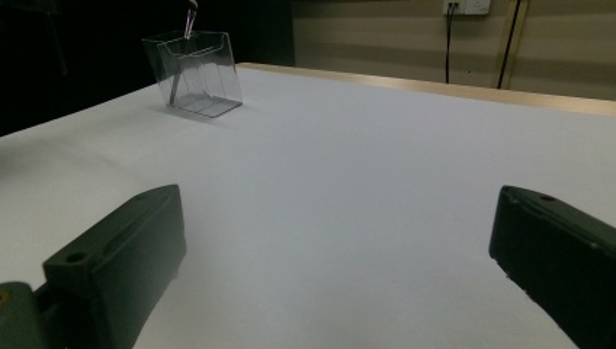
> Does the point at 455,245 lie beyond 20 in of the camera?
No
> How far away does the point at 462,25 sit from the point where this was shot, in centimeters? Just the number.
128.0
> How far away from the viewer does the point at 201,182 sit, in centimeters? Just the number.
30.8
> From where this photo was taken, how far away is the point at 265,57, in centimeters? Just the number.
134.1
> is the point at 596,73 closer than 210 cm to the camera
Yes
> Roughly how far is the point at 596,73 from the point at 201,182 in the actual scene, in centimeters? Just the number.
147.1
